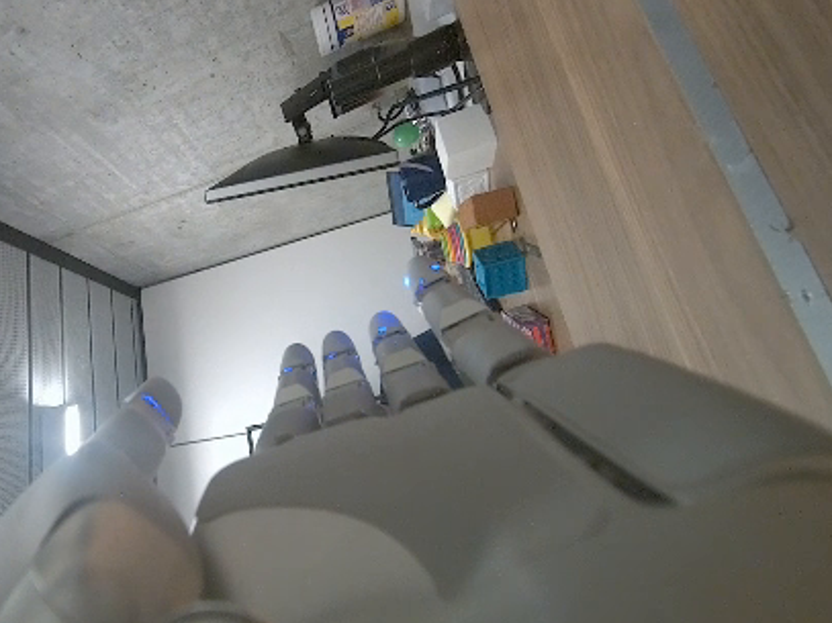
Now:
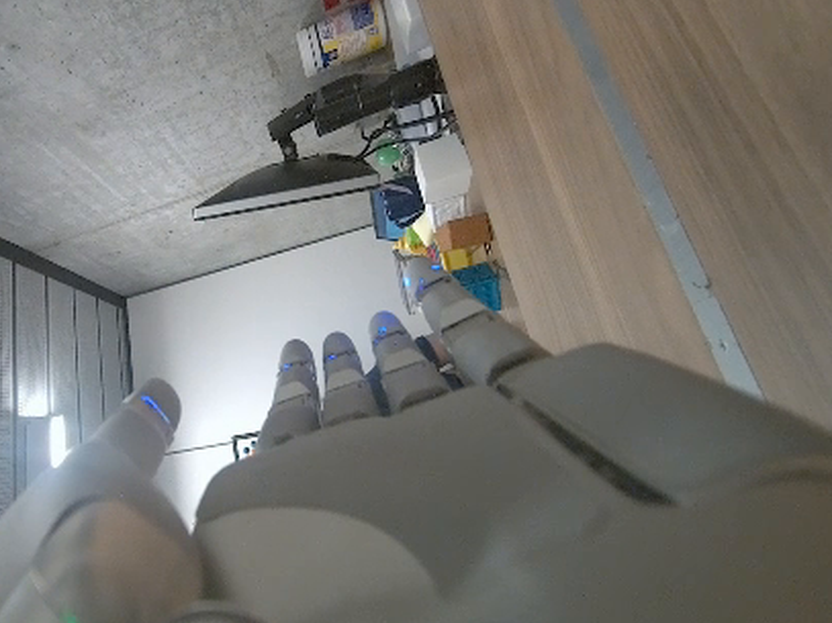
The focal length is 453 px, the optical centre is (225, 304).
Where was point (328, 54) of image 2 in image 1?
[343, 31]
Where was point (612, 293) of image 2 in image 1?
[662, 252]
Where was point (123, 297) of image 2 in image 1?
[137, 288]
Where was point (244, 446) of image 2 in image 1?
[257, 437]
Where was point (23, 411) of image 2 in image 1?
[38, 401]
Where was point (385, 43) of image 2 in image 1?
[403, 18]
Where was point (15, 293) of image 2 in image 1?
[29, 283]
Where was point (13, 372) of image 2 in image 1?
[28, 363]
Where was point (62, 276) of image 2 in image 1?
[75, 267]
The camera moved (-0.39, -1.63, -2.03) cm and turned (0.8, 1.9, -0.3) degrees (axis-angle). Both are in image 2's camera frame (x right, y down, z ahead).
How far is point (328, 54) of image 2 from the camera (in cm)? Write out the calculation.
In image 1: (343, 31)
Lens distortion: small, but non-square pixels can throw off triangulation
Depth: about 112.5 cm
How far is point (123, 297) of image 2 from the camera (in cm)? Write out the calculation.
In image 1: (137, 288)
Lens distortion: small
Corrected for the turn = (137, 288) rotated by (-0.8, -1.9, 0.3) degrees = (121, 294)
Disparity in y = 294 - 297 = -3 px, too small to triangulate
Depth: about 267.0 cm
